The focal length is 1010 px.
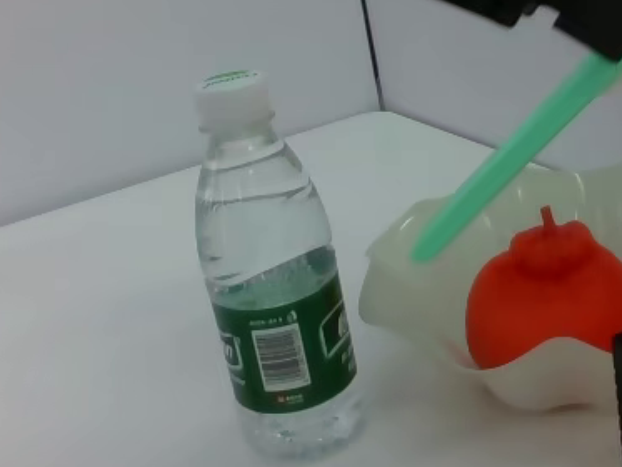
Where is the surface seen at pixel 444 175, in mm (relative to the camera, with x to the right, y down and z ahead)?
(104, -45, 783)

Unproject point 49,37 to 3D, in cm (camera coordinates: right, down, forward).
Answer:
(-21.6, -16.3, 85.2)

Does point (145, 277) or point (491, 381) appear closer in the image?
point (491, 381)

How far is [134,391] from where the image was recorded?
574mm

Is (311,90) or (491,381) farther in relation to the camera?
(311,90)

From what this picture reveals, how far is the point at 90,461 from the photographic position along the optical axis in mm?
518

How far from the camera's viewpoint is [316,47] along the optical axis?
0.942 meters

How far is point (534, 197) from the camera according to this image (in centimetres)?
58.8

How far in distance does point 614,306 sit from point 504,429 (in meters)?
0.076

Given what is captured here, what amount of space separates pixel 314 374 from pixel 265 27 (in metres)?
0.524

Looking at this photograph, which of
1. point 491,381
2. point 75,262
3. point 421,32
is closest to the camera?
point 491,381

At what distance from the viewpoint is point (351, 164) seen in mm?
850

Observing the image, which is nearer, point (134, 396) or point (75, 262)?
point (134, 396)

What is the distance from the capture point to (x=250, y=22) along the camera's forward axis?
2.988 ft

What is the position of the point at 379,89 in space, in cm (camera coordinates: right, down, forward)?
(6.6, -14.1, 97.7)

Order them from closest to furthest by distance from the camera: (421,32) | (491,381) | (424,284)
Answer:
(491,381)
(424,284)
(421,32)

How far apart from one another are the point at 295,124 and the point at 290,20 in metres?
0.099

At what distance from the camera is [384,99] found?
97.8 centimetres

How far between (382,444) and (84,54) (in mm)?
514

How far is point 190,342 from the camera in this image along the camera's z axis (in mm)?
614

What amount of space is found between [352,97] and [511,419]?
54.6 centimetres

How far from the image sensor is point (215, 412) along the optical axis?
21.03 inches

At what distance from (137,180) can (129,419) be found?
0.404 m
